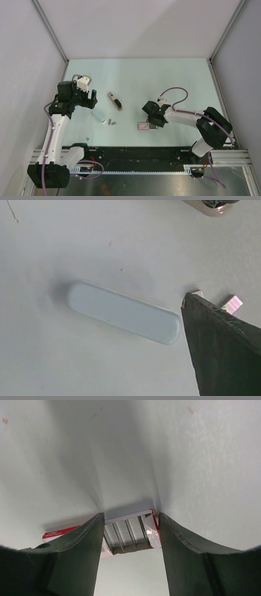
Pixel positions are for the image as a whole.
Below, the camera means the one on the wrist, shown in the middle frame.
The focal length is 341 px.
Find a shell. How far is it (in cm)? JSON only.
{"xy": [89, 300], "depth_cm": 29.7}
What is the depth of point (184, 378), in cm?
33.2
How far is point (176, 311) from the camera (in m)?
0.333
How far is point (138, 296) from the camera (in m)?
0.335
